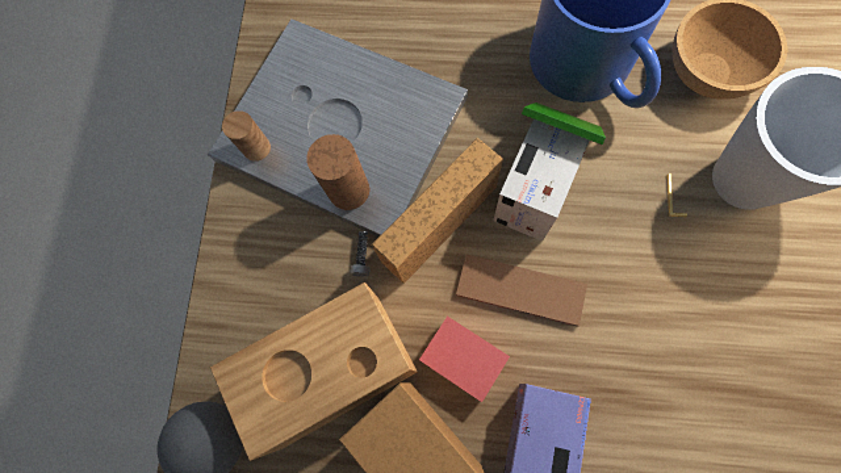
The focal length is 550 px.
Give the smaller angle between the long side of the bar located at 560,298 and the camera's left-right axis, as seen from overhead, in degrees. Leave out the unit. 15
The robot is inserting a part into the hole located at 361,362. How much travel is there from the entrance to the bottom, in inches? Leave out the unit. 0.4
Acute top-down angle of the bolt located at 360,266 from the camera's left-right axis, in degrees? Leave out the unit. 86
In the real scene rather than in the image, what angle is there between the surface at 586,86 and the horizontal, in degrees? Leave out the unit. 90
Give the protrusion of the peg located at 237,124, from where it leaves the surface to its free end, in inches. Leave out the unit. 1.7
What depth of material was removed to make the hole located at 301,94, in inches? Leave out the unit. 0.2
